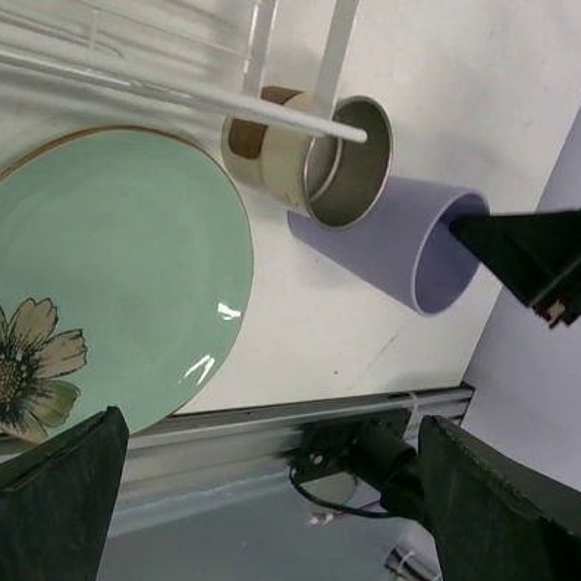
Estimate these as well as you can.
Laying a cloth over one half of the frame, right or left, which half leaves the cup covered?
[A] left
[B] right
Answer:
[B]
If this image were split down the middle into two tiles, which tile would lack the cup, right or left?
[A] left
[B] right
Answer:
[A]
